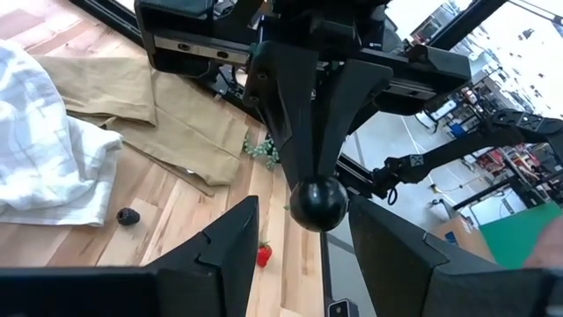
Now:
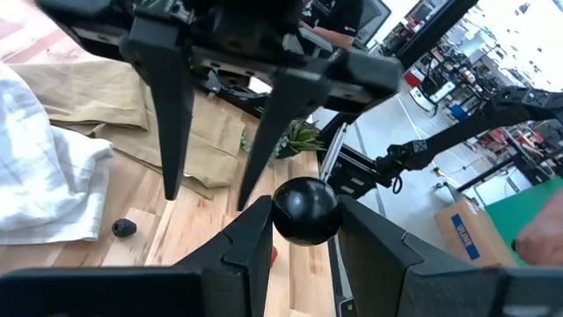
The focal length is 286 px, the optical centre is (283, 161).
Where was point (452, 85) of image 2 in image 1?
[453, 104]
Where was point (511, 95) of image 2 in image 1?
[506, 117]
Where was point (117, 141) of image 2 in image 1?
[126, 134]
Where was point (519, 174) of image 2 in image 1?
[515, 196]
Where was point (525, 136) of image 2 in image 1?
[523, 158]
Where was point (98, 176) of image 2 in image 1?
[106, 166]
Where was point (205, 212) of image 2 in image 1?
[205, 208]
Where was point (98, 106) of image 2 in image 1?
[111, 100]
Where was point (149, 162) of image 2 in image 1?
[155, 156]
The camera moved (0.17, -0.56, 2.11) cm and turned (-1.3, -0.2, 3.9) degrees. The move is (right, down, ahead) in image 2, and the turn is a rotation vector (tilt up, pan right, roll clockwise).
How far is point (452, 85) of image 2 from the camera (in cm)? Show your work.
In image 1: (453, 104)
Lens distortion: small
With the camera's turn undone = (453, 104) rotated by (1.3, 0.2, -3.9) degrees = (451, 86)
Parallax in x = 451 − 452 = -1 px, too small to triangulate
Depth by eye ≈ 493.6 cm
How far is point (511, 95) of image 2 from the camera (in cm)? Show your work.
In image 1: (506, 117)
Lens distortion: small
With the camera's turn undone = (506, 117) rotated by (1.3, 0.2, -3.9) degrees = (505, 95)
Parallax in x = 505 − 511 = -6 px, too small to triangulate
Depth by eye ≈ 66.9 cm
